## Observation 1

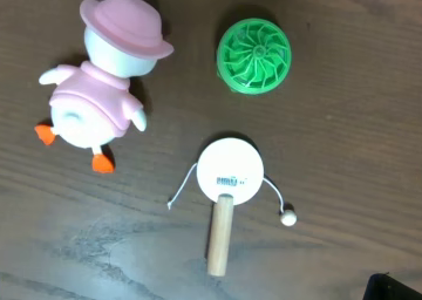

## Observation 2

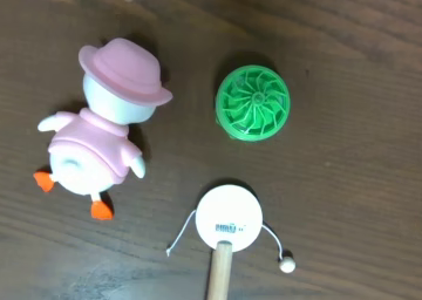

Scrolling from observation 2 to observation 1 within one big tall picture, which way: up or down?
Down
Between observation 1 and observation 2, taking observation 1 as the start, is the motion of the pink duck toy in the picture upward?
No
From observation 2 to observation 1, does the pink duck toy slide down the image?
No
